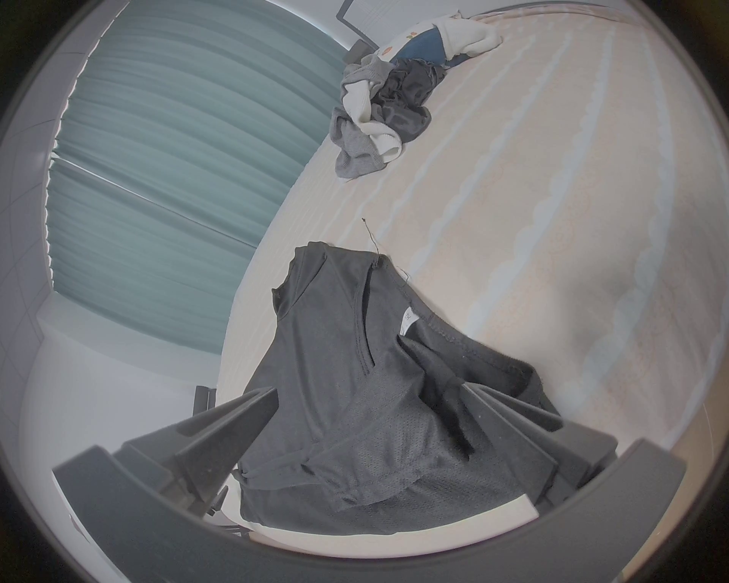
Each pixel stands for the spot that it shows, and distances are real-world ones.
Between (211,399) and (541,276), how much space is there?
267.4cm

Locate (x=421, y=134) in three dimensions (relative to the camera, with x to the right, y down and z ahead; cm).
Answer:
(8.8, -24.4, 24.9)

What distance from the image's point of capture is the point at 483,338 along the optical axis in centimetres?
11.4

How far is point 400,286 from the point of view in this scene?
18.0 cm

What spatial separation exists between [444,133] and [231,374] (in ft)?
3.115

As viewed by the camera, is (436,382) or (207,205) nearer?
(436,382)

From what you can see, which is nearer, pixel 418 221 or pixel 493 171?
pixel 493 171

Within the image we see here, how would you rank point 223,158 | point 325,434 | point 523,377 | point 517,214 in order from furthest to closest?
point 223,158, point 325,434, point 517,214, point 523,377

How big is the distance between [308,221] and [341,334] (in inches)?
15.13

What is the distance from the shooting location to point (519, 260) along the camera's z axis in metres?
0.110

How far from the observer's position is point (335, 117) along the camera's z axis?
0.310 m

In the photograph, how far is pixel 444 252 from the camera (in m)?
0.161

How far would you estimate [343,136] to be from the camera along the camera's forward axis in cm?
32.3

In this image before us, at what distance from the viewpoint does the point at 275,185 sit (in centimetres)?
131.6

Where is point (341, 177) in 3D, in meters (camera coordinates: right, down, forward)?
(-0.049, -0.239, 0.378)

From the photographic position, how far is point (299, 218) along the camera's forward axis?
0.586 metres

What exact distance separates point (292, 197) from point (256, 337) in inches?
29.27

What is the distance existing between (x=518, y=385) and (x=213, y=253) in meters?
1.989

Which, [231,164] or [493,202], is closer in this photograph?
[493,202]

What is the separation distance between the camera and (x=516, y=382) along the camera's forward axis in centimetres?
8.8

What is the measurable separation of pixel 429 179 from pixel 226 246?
179.2 centimetres

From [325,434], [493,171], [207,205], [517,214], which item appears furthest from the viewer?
[207,205]

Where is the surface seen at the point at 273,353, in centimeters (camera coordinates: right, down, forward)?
(-17.4, 11.9, 35.0)
